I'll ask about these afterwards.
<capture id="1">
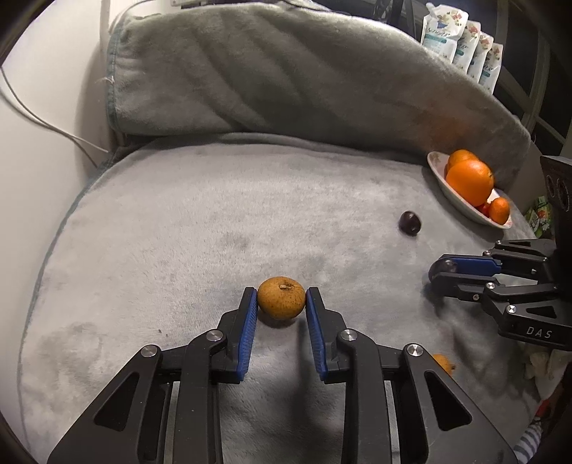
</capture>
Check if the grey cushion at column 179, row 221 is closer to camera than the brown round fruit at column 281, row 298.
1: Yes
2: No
2
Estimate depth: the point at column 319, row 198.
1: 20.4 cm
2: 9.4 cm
1
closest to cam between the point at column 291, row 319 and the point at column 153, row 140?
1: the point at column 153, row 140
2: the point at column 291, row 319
2
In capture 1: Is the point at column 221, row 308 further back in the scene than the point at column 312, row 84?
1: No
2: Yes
1
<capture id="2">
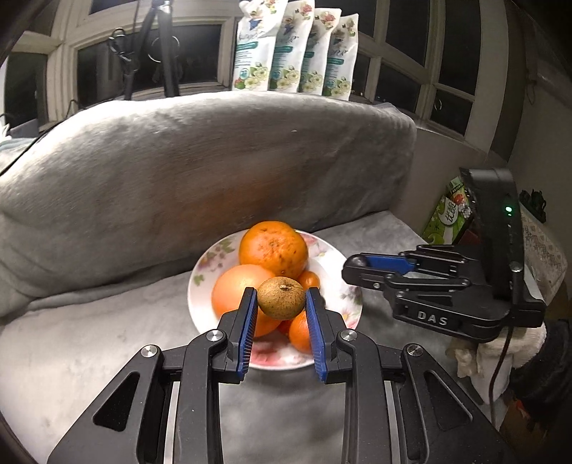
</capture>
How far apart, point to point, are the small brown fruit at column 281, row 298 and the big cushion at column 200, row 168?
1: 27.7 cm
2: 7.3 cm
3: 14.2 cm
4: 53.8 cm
3
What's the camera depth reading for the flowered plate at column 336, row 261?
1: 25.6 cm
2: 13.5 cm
1
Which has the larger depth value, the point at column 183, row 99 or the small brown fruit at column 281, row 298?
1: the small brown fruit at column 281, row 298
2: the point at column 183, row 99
2
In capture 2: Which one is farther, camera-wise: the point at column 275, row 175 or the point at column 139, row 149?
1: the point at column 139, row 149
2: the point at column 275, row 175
2
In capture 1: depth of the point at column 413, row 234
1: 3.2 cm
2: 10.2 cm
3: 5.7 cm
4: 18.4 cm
4
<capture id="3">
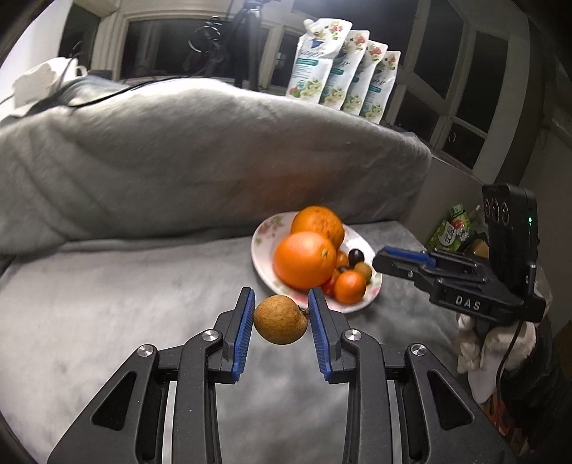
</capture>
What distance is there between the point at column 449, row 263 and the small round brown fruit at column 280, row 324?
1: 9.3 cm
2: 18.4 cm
2
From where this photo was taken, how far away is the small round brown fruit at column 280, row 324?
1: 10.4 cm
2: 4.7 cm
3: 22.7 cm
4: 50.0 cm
1
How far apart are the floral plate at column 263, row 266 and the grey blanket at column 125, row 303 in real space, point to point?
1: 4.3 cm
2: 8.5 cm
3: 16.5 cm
3
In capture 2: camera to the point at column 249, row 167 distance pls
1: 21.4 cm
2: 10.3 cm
1
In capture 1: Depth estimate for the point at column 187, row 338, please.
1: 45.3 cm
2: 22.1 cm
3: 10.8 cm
3
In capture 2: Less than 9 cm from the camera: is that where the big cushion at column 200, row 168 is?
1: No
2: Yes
1
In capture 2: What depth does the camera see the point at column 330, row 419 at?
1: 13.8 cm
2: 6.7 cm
1
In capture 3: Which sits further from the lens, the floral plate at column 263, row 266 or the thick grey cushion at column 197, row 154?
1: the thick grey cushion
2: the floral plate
2
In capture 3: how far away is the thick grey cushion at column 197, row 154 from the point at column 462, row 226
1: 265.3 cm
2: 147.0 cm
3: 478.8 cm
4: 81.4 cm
4
